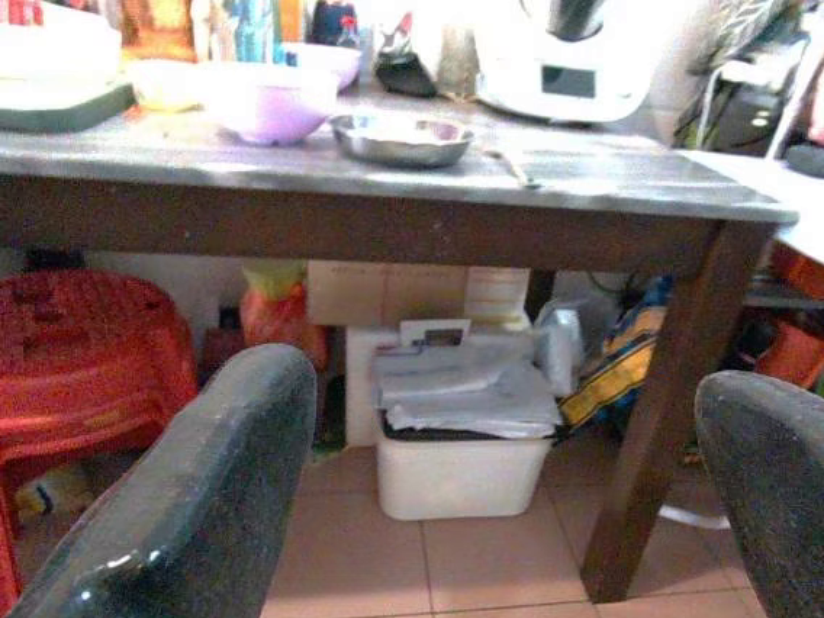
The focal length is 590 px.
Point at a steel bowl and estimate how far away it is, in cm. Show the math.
Pixel: (398, 148)
Edge pixels: (334, 133), (467, 147)
Size in the image = √((467 - 334)² + (147 - 133)²) = 134 px
True size ≈ 13.1 cm
Distance from the camera = focal length · true size / size in the image = 590 · 13.1 / 134 = 57.7 cm
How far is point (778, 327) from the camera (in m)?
1.116
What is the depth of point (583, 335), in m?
1.218
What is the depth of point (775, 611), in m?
0.080
